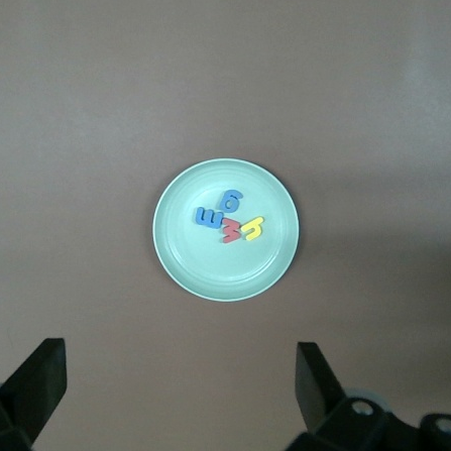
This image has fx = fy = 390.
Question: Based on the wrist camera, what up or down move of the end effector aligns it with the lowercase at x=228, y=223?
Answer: Go 0.013m up.

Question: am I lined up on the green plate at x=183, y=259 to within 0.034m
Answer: Nope.

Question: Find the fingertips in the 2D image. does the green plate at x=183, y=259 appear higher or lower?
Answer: The green plate at x=183, y=259 is higher in the 2D image.

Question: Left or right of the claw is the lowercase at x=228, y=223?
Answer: Confirmed: right.

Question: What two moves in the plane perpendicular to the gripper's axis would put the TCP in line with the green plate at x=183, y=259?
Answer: It's 0.025m left and 0.040m down.

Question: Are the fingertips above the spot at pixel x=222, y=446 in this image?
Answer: Yep.

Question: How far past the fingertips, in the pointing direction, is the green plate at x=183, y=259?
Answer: Something like 0.399m.

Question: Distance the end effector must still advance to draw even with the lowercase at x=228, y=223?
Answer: Around 0.392m to go.

